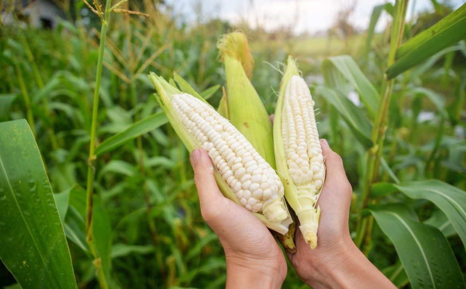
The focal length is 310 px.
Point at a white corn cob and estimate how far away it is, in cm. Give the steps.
Position in the image: (298, 151)
Edge pixels: (288, 58), (311, 247)
Span in the image = √((311 - 288)² + (247 - 58)²) = 190 px
Real span ≈ 19.0 cm
Distance from the camera = focal length · real span / span in the image = 310 · 19.0 / 190 = 31.0 cm
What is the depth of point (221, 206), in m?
0.284
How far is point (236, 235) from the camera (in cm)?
28.4
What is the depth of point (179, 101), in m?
0.337
